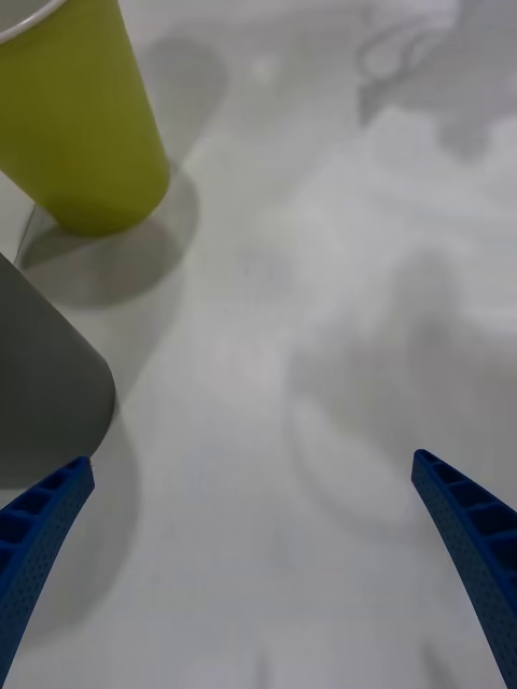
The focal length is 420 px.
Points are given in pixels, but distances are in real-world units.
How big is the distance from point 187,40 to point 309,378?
0.554 metres

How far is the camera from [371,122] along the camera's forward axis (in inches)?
19.87

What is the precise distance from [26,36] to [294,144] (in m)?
0.302

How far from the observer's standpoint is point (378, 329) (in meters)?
0.403

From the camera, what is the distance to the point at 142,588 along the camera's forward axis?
13.77 inches

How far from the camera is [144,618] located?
341 millimetres

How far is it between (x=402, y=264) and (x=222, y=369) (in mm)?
209

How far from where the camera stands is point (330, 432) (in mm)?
374

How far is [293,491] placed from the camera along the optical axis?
1.180ft

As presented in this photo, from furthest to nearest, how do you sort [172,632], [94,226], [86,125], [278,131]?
1. [278,131]
2. [94,226]
3. [86,125]
4. [172,632]

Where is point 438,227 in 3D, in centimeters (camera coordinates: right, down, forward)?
(18.8, -12.3, 43.5)

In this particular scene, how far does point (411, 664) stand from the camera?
302 mm

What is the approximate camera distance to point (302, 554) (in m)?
0.340

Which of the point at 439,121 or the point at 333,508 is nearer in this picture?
the point at 333,508

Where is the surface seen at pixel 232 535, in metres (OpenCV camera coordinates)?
(-0.021, 0.159, 0.354)

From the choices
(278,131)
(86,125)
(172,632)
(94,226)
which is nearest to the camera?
(172,632)

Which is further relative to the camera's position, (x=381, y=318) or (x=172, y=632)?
(x=381, y=318)

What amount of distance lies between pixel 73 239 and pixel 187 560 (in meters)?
0.382

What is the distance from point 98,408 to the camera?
389mm

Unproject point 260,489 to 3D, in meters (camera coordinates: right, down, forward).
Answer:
(0.003, 0.123, 0.365)

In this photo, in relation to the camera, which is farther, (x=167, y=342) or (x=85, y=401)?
(x=167, y=342)

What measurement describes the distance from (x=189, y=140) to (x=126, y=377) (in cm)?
32.0

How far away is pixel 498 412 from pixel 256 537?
23.0cm
